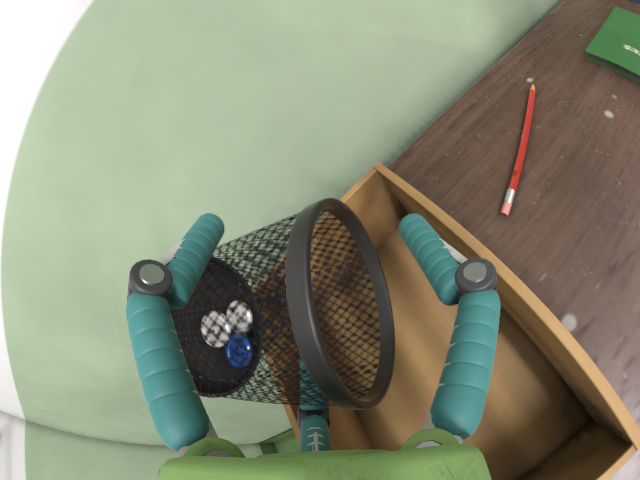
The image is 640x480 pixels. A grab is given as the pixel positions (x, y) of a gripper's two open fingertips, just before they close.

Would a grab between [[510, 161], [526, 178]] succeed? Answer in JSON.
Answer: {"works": false, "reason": "slips"}

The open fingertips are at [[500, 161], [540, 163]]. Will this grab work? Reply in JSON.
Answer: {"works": true}

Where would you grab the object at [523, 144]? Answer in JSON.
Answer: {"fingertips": [[510, 137], [539, 142]]}

